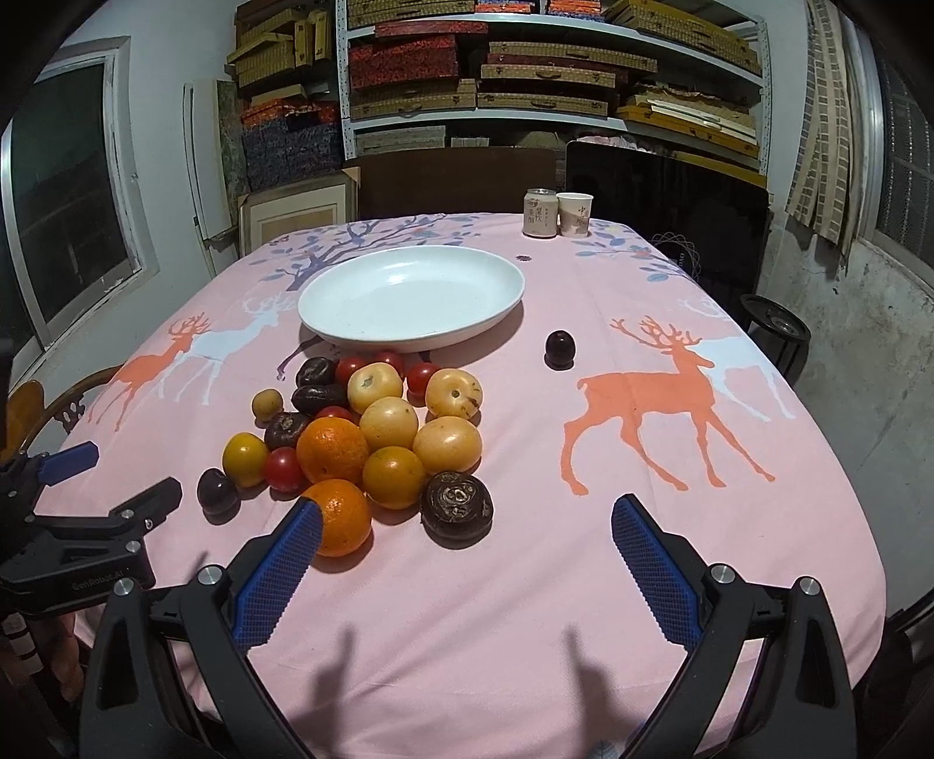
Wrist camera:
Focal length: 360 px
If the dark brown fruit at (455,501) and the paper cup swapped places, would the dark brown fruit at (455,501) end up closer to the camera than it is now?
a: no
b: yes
a

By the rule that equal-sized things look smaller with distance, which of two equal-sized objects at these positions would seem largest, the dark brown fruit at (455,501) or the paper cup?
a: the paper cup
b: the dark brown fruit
b

